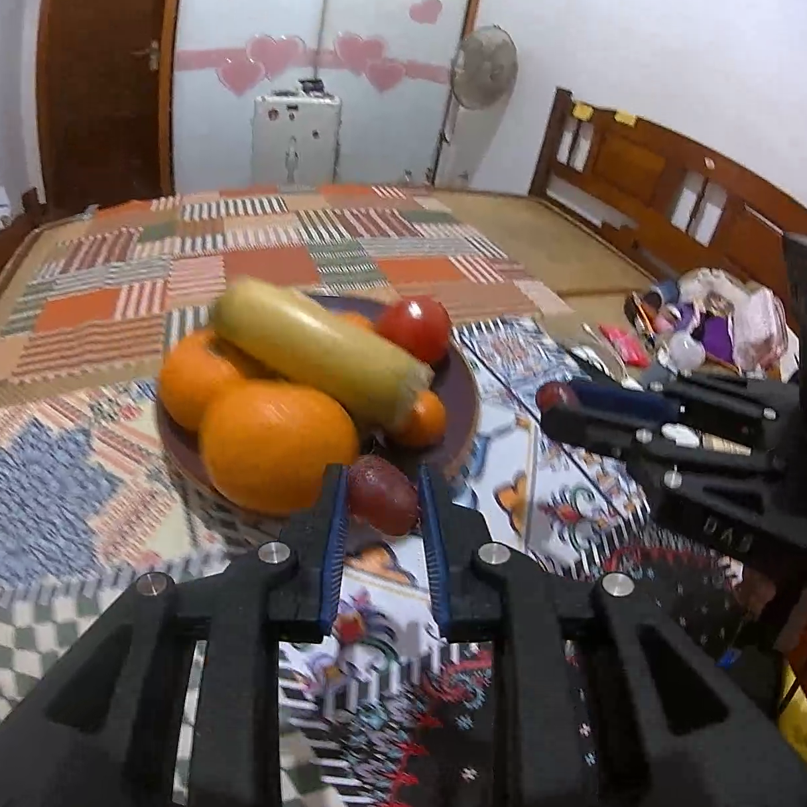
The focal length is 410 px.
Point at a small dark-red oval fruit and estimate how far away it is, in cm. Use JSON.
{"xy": [383, 500], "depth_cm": 11.4}
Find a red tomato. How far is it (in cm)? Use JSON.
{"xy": [416, 323], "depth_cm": 24.8}
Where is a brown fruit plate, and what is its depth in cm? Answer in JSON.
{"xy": [453, 380], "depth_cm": 26.0}
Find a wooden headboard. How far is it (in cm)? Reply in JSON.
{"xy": [634, 164], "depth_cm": 109.7}
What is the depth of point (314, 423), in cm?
15.4
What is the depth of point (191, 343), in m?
0.198
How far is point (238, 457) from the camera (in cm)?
14.1
